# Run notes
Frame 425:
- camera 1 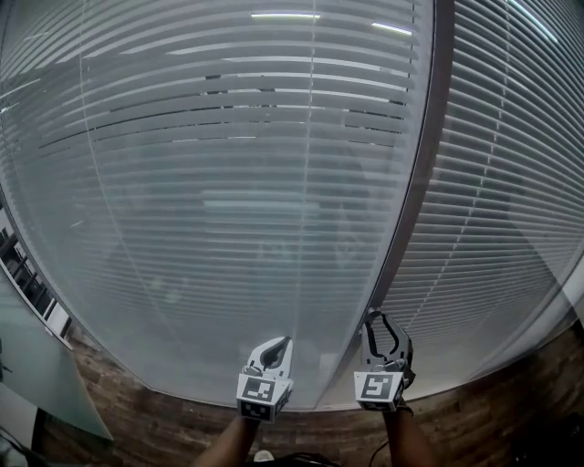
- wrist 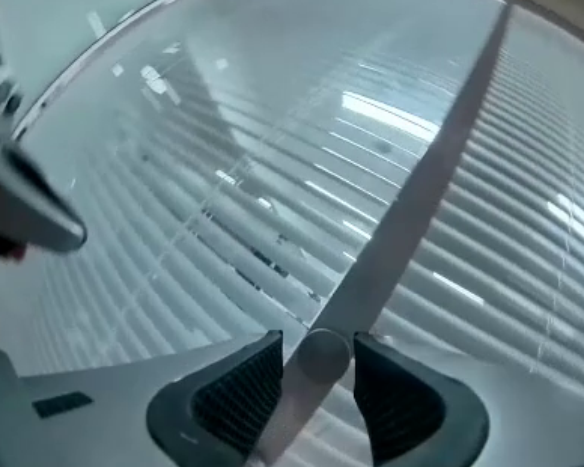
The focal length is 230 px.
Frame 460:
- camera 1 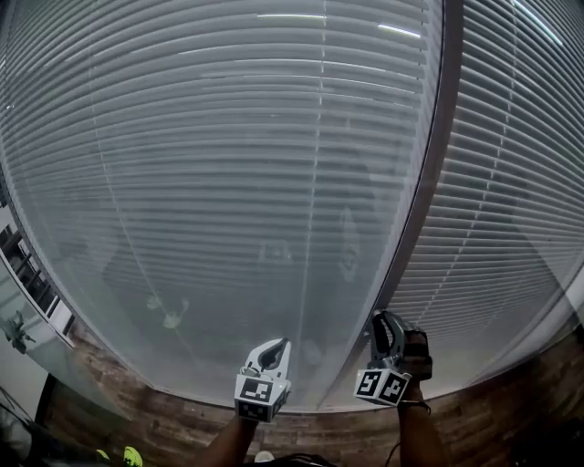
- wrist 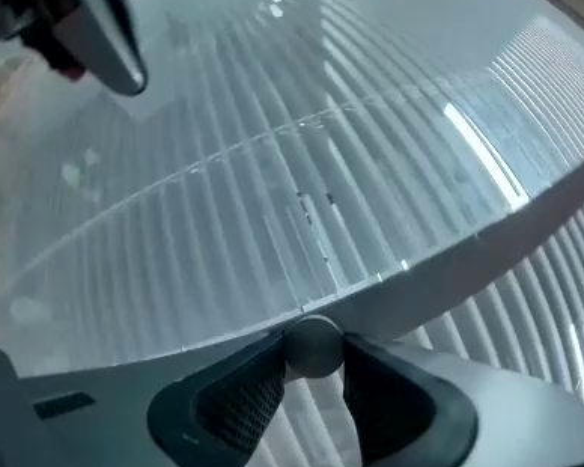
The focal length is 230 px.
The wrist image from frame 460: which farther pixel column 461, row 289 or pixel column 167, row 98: Pixel column 167, row 98.
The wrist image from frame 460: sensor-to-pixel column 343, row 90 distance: 19 centimeters.
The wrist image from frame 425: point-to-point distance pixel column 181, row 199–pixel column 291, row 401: 19 centimeters.
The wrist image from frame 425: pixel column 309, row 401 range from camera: 12 centimeters.
